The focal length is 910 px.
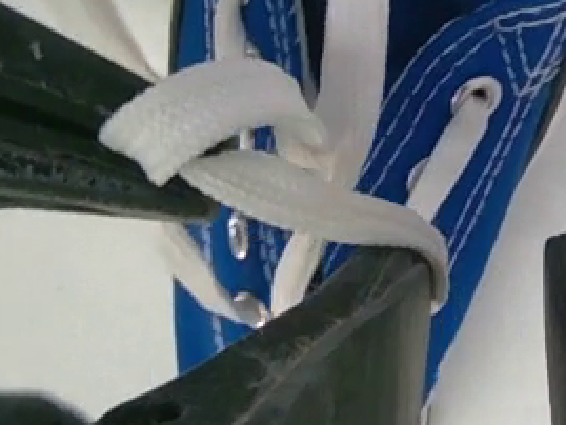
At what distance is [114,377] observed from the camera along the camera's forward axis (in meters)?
0.336

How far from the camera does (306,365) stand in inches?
3.60

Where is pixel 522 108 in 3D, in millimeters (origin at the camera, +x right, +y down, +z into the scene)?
(44, -19, 161)

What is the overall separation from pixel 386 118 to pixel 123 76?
0.056 m

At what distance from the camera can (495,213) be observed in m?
0.177

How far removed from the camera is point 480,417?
0.891 ft

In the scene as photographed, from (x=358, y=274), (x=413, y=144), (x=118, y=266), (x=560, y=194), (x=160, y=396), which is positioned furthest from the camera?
(x=118, y=266)

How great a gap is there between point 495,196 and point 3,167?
0.310ft

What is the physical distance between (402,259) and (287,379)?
0.181 ft

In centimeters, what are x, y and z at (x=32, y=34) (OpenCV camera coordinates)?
(-2.8, -2.1, 11.2)

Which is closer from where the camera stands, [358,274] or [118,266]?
[358,274]

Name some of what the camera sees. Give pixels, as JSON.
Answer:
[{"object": "white lace", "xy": [247, 144]}]

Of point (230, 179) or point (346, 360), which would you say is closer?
point (346, 360)

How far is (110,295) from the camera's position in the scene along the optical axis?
31.0 cm

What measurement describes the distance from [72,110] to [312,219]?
0.035 metres

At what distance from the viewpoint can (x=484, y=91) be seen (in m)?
0.155

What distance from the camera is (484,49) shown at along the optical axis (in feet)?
0.493

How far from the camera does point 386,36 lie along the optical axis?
14.1 centimetres
